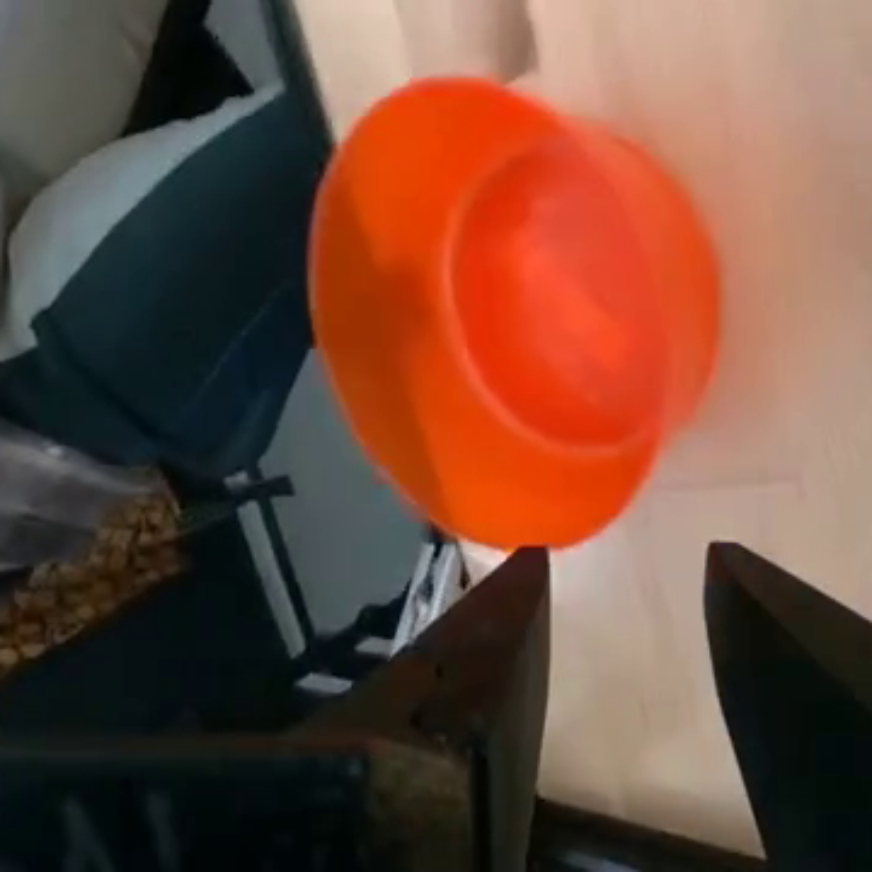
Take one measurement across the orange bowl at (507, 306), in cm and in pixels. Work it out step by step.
Real size ≈ 11.0 cm
Edges: (313, 232), (695, 408)
Size in pixels = √((695 - 313)² + (408 - 232)²) = 421 px
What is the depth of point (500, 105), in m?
0.186
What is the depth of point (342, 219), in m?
0.208
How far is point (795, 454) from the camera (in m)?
0.192
